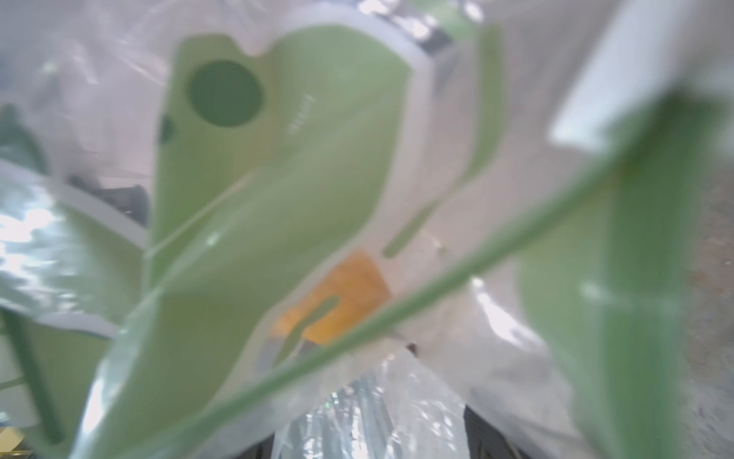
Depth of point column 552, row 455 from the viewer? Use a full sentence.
Along the camera's viewing axis, point column 552, row 455 is 4.9 inches out.
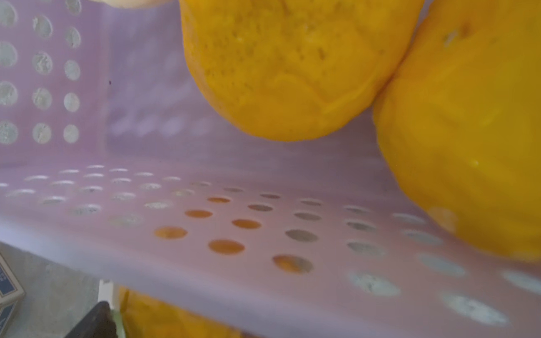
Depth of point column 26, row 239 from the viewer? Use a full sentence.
Along the camera's viewing axis, point column 26, row 239 is 2.4 inches out.
